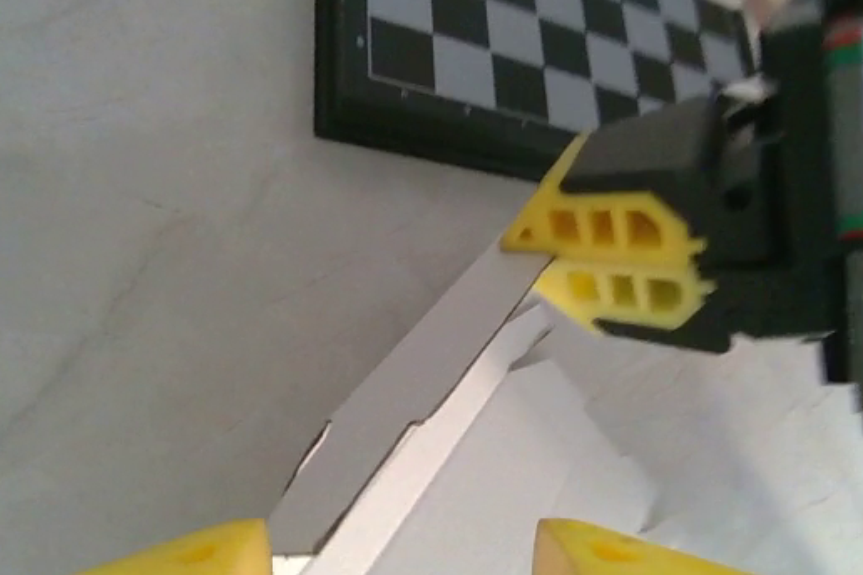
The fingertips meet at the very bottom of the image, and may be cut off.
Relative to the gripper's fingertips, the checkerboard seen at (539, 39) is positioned 3.6 inches to the right, 1.7 inches up and 15.0 inches forward.
